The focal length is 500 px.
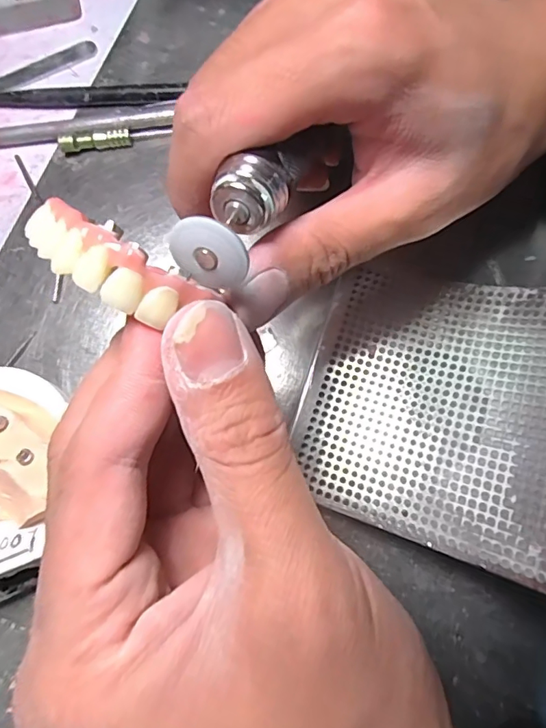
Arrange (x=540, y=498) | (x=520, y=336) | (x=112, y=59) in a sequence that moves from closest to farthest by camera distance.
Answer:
(x=540, y=498), (x=520, y=336), (x=112, y=59)

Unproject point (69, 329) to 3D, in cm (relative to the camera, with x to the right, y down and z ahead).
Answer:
(-8.7, -1.6, 21.5)

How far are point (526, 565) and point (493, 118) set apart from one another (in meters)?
0.128

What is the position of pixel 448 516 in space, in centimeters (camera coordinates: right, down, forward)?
(5.9, 5.0, 17.3)

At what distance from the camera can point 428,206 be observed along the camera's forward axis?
13.2cm

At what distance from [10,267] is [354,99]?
177 mm

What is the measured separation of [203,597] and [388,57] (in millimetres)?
121

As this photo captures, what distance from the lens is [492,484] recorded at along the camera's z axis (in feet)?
0.550

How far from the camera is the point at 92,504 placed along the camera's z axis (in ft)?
0.327

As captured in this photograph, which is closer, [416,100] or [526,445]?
[416,100]

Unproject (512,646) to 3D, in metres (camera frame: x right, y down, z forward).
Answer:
(0.086, 0.099, 0.188)

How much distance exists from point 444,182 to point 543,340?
7.4 cm

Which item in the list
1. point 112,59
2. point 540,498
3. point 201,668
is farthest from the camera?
point 112,59

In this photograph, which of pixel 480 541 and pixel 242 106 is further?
pixel 480 541

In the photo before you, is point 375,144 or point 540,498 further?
point 540,498

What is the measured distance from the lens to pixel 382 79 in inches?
4.24

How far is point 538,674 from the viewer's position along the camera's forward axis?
0.186 m

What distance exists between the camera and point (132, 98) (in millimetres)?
232

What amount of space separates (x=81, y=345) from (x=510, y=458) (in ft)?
0.555

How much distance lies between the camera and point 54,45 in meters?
0.247

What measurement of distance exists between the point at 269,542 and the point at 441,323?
5.02 inches

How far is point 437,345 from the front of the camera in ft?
0.631

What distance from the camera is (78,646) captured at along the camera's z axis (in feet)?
0.315
